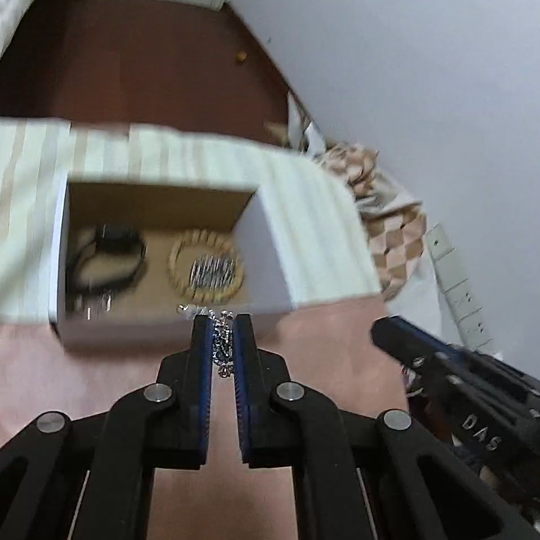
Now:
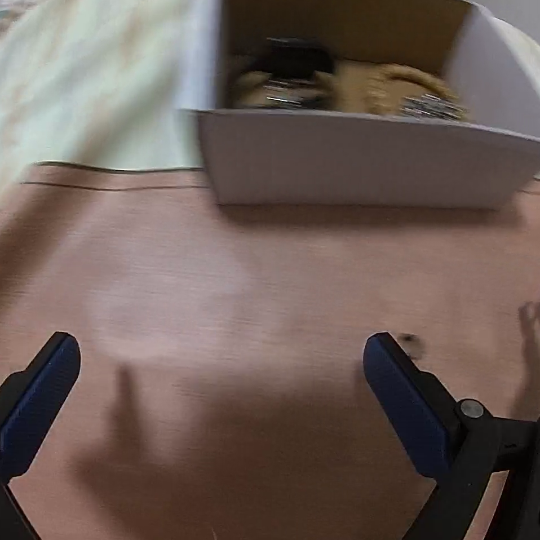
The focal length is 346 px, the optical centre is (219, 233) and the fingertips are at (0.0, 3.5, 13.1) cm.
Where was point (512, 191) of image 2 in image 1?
[275, 321]
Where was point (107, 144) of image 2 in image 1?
out of view
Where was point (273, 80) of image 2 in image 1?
[103, 252]
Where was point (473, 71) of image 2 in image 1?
[247, 240]
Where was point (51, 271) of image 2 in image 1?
out of view
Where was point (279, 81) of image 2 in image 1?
[107, 254]
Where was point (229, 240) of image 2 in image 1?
[74, 368]
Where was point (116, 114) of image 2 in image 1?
out of view
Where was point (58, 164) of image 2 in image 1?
out of view
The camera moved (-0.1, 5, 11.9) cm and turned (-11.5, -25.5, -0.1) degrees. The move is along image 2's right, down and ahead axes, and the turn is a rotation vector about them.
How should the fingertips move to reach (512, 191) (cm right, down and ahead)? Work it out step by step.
Match in image 1: (275, 321)
Lens distortion: too large to triangulate
Depth by eye ≈ 14.3 cm
Right of the camera ≈ 16.6 cm
Down from the camera ≈ -2.4 cm
Offset = (right, down, depth) − fingertips = (16.6, -2.4, 14.3) − (0.0, 3.5, 13.1) = (16.6, -5.9, 1.2) cm
Between the fingers? no
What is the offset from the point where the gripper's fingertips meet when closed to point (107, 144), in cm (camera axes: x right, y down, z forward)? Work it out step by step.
Match in image 1: out of view, so can't triangulate
Depth by eye ≈ 18.0 cm
Right of the camera ≈ -6.2 cm
Down from the camera ≈ -4.9 cm
Offset = (right, down, depth) − fingertips = (-6.2, -4.9, 18.0) − (0.0, 3.5, 13.1) = (-6.2, -8.4, 4.9) cm
Between the fingers? no
